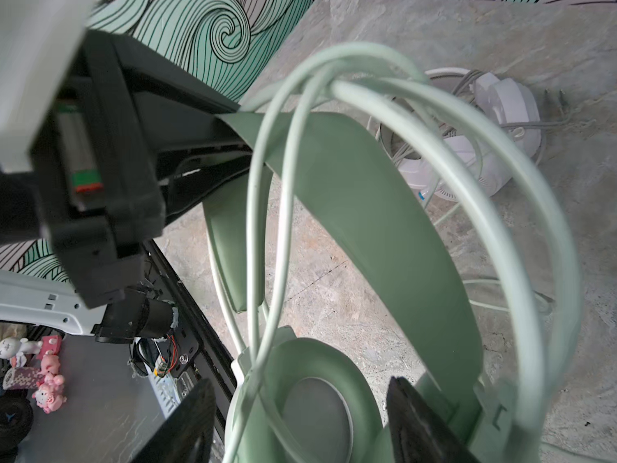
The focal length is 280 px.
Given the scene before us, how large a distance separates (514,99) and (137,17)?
2.119ft

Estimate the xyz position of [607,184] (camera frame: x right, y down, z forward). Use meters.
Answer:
(0.340, -0.051, 0.327)

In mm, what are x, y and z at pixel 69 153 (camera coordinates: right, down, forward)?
(-66, -20, 75)

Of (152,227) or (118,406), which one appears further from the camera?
(118,406)

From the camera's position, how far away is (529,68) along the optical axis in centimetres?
41.5

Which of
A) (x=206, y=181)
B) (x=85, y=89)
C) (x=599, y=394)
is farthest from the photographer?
(x=599, y=394)

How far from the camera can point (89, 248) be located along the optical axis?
0.074m

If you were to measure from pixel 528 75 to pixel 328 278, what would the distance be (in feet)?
1.303

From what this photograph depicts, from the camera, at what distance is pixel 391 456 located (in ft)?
0.261

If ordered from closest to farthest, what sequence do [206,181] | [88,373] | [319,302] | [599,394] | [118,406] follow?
1. [206,181]
2. [599,394]
3. [319,302]
4. [118,406]
5. [88,373]

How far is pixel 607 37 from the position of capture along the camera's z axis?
38.5 cm

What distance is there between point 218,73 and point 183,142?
0.690 m

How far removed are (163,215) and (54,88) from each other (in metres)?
0.037

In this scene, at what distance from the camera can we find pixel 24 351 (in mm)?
612

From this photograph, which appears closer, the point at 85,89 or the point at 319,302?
the point at 85,89

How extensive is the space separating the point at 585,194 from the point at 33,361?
1.044 m

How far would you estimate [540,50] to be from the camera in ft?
1.368

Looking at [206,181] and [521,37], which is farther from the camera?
[521,37]

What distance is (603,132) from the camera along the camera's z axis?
347 millimetres

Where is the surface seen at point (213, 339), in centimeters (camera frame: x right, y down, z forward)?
(-16.5, 17.7, 47.8)

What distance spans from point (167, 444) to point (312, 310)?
35.8 centimetres

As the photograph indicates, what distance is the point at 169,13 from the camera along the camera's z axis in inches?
21.99

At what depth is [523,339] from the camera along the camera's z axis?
0.071 m
